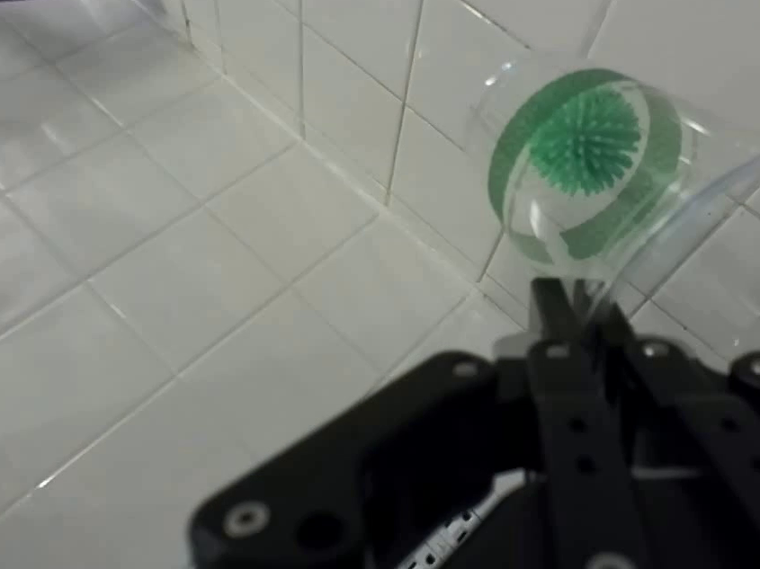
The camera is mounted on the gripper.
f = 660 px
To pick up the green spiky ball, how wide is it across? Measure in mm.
I'd estimate 30 mm.
